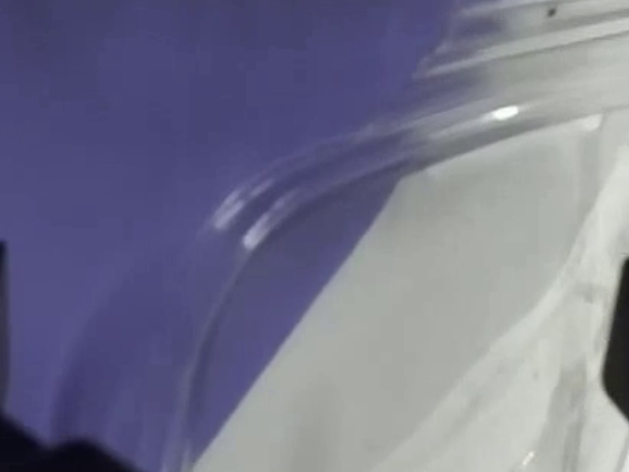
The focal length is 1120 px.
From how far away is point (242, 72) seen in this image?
207 mm

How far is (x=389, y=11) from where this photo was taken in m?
0.239

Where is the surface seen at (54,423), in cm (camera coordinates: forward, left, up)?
(18.2, 4.3, -3.1)

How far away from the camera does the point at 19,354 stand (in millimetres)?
175

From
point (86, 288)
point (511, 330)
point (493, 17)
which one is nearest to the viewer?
point (86, 288)

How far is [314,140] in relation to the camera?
22.5 cm

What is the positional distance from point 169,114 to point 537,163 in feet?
0.412

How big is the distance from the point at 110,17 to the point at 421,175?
95 mm

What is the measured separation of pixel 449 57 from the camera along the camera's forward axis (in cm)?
25.7

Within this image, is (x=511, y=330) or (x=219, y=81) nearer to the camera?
(x=219, y=81)

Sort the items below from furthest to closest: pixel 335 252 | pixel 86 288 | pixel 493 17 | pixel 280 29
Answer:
pixel 493 17, pixel 335 252, pixel 280 29, pixel 86 288

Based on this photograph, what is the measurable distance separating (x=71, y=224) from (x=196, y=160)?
0.030 m

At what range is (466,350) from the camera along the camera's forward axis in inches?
10.89

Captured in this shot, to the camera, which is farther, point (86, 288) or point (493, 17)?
point (493, 17)

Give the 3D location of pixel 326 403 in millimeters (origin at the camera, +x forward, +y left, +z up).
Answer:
(238, -2, -34)

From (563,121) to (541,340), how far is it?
56 mm

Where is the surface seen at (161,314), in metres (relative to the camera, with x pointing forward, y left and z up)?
(0.198, 0.027, -0.014)

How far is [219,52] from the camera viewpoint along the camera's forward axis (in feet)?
0.662

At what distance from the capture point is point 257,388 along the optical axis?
0.723 ft

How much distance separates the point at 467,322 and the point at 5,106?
14.1 cm

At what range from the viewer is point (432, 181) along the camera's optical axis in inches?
10.14

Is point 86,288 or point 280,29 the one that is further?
point 280,29

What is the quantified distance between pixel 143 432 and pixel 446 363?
0.093m
